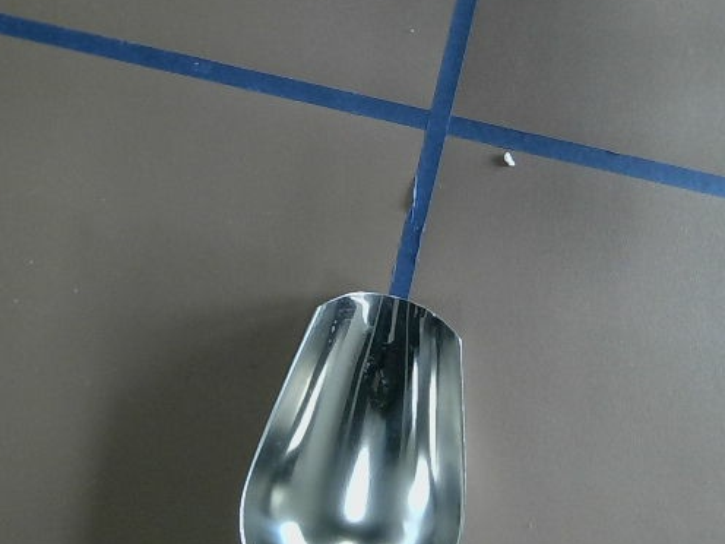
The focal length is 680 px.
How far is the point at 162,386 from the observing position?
13.21 inches

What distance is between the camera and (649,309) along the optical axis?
33.6 cm

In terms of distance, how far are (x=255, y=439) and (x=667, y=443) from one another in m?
0.206

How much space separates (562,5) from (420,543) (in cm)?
27.2

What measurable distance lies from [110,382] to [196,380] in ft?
0.139

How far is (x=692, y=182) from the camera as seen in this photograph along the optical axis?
1.109 ft

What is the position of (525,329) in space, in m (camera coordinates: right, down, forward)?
(0.082, 0.029, 0.336)

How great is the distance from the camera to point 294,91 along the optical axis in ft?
1.119

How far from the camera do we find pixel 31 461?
0.334 metres

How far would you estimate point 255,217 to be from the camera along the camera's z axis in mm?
339

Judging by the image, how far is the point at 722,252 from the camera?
337mm

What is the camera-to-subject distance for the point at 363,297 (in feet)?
1.080

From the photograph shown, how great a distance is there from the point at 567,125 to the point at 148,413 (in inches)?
9.99

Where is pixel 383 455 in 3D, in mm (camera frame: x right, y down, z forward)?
(10, 86, 313)

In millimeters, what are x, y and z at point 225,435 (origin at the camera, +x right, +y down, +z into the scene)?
(-68, 81, 334)

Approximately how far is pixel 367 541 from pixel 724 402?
19.1cm

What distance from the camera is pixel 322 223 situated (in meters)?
0.339

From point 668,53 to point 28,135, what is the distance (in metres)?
0.323
